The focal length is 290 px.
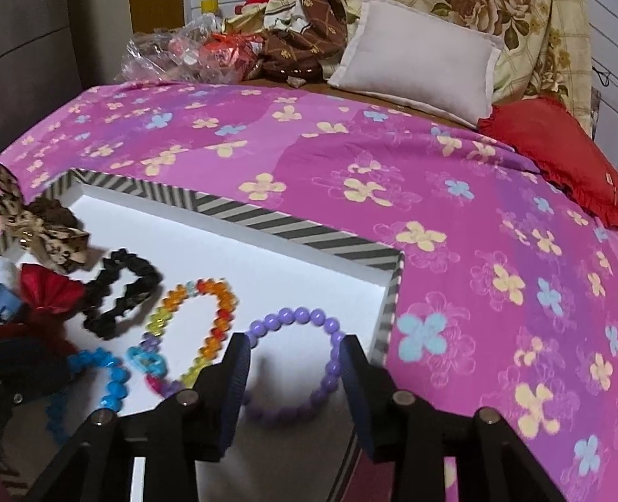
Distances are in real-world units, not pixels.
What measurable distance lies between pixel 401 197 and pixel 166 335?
231 mm

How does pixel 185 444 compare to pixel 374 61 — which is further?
pixel 374 61

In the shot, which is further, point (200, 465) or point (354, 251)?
point (354, 251)

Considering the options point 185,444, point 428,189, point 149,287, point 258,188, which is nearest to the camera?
point 185,444

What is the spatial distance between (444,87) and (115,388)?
0.757 metres

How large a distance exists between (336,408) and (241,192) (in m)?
0.197

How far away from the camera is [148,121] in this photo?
0.398 m

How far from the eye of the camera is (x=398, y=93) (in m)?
0.594

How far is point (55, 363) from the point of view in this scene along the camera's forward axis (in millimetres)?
95

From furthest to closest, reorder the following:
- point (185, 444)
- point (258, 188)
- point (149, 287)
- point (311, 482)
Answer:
point (258, 188)
point (149, 287)
point (311, 482)
point (185, 444)

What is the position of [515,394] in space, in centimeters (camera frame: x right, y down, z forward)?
(13.7, 9.0, 13.8)

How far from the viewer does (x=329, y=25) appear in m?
0.611

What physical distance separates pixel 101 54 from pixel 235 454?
1845 mm

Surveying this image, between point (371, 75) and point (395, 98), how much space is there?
8.0 centimetres

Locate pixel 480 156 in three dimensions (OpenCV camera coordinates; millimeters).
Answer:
(237, -131, 336)

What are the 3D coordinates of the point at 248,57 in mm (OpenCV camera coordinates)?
(-153, -527, 651)

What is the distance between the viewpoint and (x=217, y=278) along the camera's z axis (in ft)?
0.607

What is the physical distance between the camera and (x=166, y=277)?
0.182 metres

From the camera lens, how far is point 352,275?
0.618ft

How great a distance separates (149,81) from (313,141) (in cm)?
58.3

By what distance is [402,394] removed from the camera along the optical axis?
0.073 metres

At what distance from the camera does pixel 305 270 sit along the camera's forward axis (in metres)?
0.193

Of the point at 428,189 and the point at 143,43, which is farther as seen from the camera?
the point at 143,43
